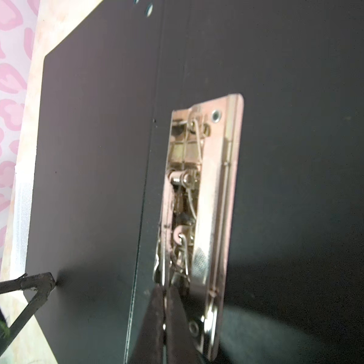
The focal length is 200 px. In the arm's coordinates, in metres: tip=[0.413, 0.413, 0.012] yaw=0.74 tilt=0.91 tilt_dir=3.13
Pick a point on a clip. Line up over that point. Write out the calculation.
Clip: at (217, 189)
Going straight down, the gripper lands at: (161, 299)
Error right in the image: about 0.028 m
Error up in the image: about 0.046 m
Image right, in the arm's axes = (cos(yaw), sin(yaw)) = (cos(0.74), sin(0.74)) = (0.738, 0.674)
Image up, in the arm's axes = (-sin(yaw), cos(yaw)) = (-0.674, 0.738)
Move = error right * image right + error up * image up = 0.028 * (0.738, 0.674) + 0.046 * (-0.674, 0.738) = (-0.010, 0.053) m
Target = tip + move = (0.413, 0.413) + (-0.010, 0.053) = (0.403, 0.466) m
Distance to move = sqrt((-0.010)^2 + 0.053^2) = 0.054 m
Lined up before moving (within 0.02 m)? 0.054 >= 0.02, so no
